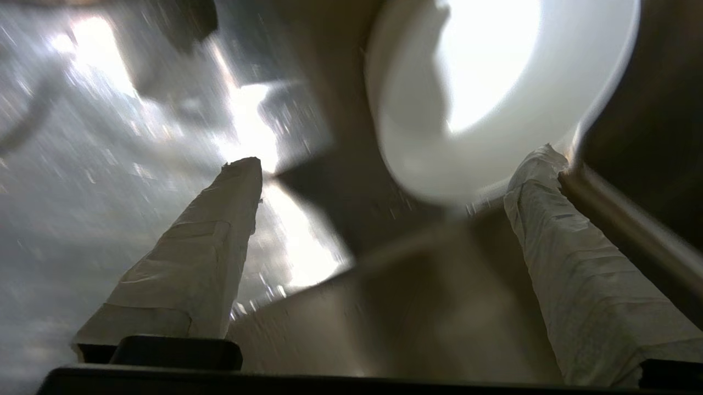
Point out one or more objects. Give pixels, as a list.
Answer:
- bowl [495, 92]

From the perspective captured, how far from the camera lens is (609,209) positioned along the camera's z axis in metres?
0.271
